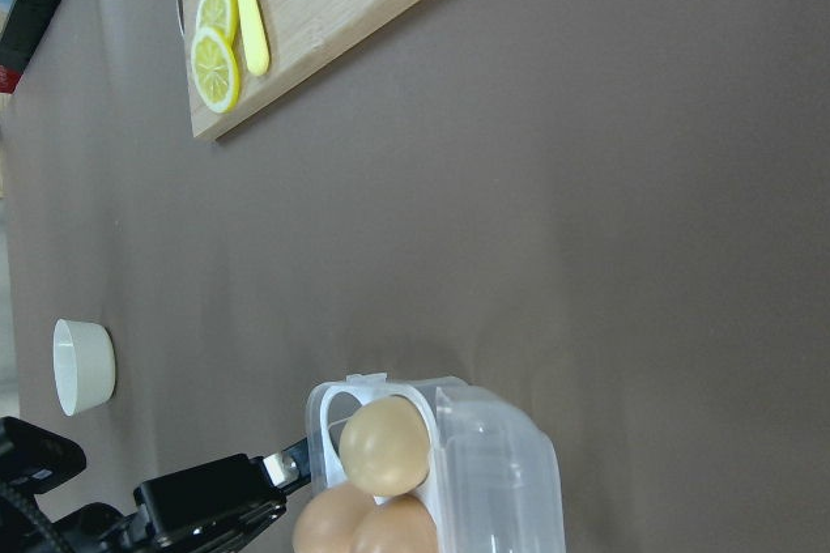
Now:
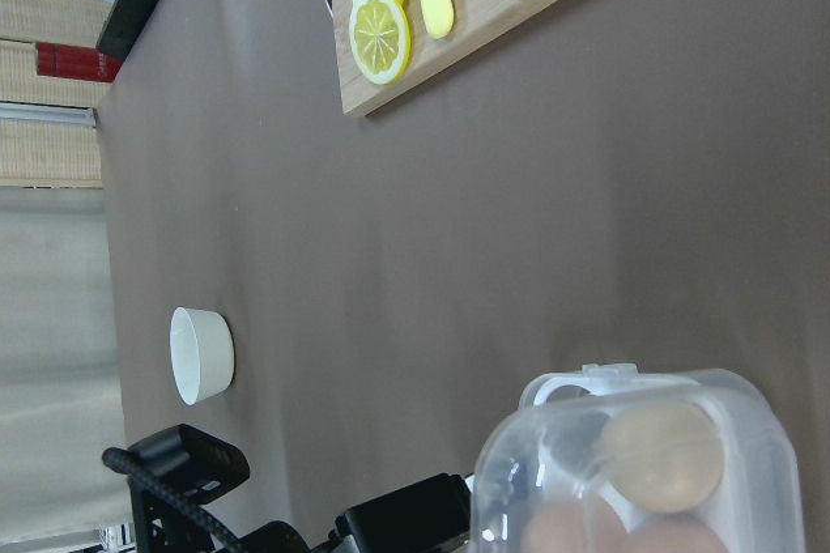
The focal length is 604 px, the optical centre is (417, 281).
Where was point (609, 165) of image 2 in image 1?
[383, 193]
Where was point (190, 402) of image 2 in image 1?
[69, 412]
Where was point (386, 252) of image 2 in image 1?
[232, 266]
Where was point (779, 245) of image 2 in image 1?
[487, 262]
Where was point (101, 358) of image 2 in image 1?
[4, 374]
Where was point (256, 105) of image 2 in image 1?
[132, 124]
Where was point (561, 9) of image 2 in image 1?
[350, 58]
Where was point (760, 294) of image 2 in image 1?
[477, 302]
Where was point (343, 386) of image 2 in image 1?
[201, 392]
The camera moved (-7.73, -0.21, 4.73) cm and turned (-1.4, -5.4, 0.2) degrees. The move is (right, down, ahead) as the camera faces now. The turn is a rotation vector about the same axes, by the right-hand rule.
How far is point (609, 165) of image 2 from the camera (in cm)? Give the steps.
Same point in image 1: (383, 193)
Lens distortion: small
Without the rotation = (383, 193) rotated by (1.4, 5.4, -0.2) degrees = (440, 178)
Parallax in x = 440 - 609 = -169 px
Pixels from centre = 440 - 417 = 23 px
Depth = (focal length * move right - pixels from centre * move ahead) / parallax = (604 * (-7.73) - 23 * 4.73) / (-169) = (-4668.92 - 108.79) / (-169) = -4777.71 / (-169) = 28.3 cm
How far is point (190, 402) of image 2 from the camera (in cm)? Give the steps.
Same point in image 1: (69, 412)
Lens distortion: small
Without the rotation = (69, 412) rotated by (1.4, 5.4, -0.2) degrees = (143, 392)
Parallax in x = 143 - 190 = -47 px
Pixels from centre = 143 - 417 = -274 px
Depth = (focal length * move right - pixels from centre * move ahead) / parallax = (604 * (-7.73) - (-274) * 4.73) / (-47) = (-4668.92 - (-1296.02)) / (-47) = -3372.9 / (-47) = 71.8 cm
